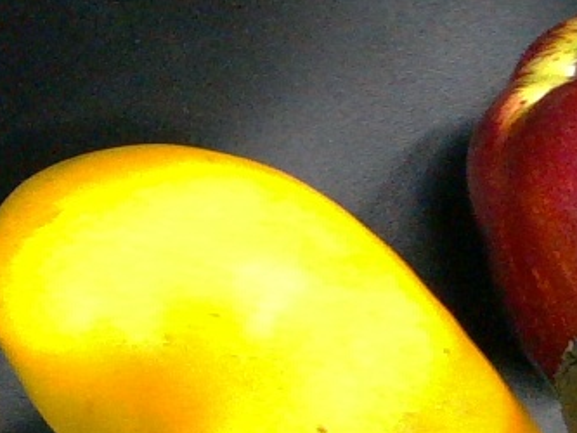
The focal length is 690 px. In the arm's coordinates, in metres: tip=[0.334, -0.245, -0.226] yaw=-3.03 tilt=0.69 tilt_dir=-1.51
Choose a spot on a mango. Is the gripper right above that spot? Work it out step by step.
Mango: at (257, 420)
Where the gripper would land: (259, 355)
Offset right in the picture: about -0.002 m
Offset up in the picture: about -0.008 m
Picture right, in the arm's axes = (cos(yaw), sin(yaw)) = (cos(-3.03), sin(-3.03)) = (-0.994, -0.111)
Picture up, in the arm's axes = (-sin(yaw), cos(yaw)) = (0.111, -0.994)
Move = offset right * picture right + offset up * picture up = -0.002 * (-0.994, -0.111) + (-0.008) * (0.111, -0.994) = (0.001, 0.008) m
Target = tip + move = (0.334, -0.245) + (0.001, 0.008) = (0.335, -0.237) m
Distance to move = sqrt(0.001^2 + 0.008^2) = 0.008 m
Lined up (within 0.02 m)? 0.008 < 0.02, so yes
